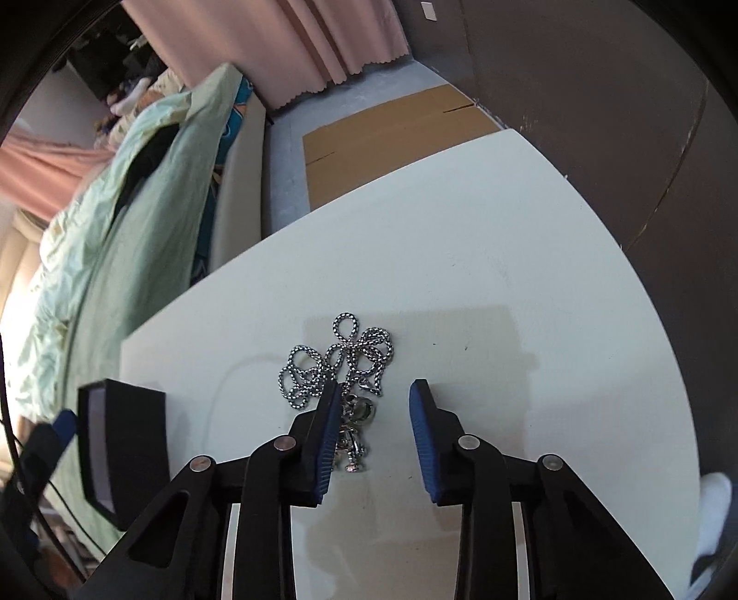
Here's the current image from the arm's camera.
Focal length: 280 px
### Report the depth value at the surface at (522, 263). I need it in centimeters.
around 12.5 cm

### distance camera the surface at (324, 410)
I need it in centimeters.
around 9.7 cm

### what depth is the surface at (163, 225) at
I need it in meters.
around 0.360 m

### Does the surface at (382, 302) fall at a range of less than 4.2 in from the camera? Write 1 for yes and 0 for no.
0

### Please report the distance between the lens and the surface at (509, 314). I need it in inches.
around 4.8 in

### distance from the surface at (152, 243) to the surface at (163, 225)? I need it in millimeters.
around 49 mm

